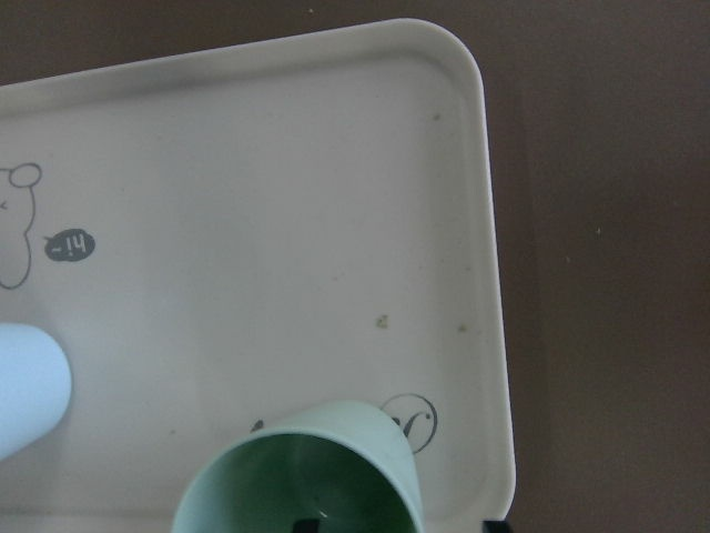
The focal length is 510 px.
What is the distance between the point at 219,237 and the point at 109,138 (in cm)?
7.6

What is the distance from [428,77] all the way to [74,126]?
0.576ft

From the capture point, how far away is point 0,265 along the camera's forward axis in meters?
0.262

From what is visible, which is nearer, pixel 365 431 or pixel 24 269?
pixel 365 431

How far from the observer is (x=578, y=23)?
0.215 m

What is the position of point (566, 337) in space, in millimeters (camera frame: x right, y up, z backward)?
(87, -30, -212)

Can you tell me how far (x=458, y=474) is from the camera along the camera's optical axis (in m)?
0.217

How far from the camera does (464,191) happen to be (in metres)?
0.220

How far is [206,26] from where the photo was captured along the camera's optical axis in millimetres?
246

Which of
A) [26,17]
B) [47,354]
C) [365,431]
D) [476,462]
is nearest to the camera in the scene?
[365,431]

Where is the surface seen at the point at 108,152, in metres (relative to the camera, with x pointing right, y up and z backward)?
(-0.122, 0.055, -0.252)

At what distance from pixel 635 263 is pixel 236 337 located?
17.4 cm

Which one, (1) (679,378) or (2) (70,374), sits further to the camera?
(2) (70,374)

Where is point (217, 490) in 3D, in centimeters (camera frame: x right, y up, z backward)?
(-5.2, -8.5, -19.3)

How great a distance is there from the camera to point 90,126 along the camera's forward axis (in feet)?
0.834

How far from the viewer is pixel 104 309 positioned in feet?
0.820

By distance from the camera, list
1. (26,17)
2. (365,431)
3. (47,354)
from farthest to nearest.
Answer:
(26,17) → (47,354) → (365,431)

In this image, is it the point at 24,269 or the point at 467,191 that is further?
the point at 24,269

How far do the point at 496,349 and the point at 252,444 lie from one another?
0.356 ft

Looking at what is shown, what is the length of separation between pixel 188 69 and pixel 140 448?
0.595 feet

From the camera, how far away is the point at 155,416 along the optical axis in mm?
243

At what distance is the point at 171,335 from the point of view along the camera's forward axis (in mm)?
243

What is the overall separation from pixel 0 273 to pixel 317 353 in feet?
0.562
